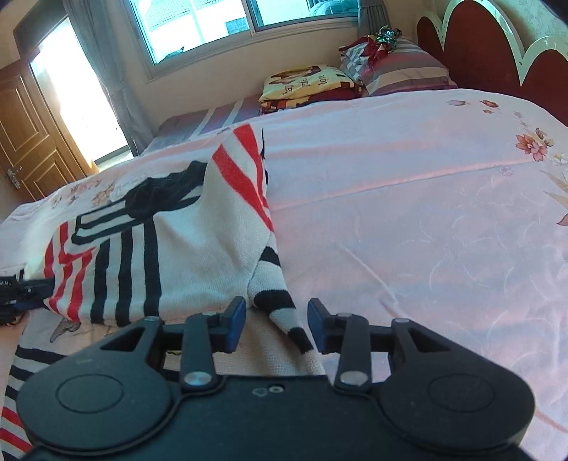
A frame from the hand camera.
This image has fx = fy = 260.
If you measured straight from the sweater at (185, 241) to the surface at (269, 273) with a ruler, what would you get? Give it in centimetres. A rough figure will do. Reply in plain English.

As the crow flies, the sweater at (185, 241) to the surface at (269, 273) is 10 centimeters.

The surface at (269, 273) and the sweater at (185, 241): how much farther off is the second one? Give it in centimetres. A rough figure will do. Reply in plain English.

Compared with the surface at (269, 273), the sweater at (185, 241) is farther from the lens by 5 centimeters.

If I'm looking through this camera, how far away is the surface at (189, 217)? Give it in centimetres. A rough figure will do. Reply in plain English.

The estimated depth of the surface at (189, 217) from the camera is 29 centimeters.

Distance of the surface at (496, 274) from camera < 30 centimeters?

Yes

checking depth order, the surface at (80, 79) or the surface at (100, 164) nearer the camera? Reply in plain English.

Measured from the camera, the closer of the surface at (80, 79) and the surface at (100, 164) is the surface at (80, 79).

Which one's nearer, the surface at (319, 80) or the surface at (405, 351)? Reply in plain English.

Between the surface at (319, 80) and the surface at (405, 351), the one more in the foreground is the surface at (405, 351).

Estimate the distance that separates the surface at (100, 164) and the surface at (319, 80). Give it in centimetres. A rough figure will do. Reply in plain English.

Measured point to point, the surface at (100, 164) and the surface at (319, 80) are 278 centimeters apart.

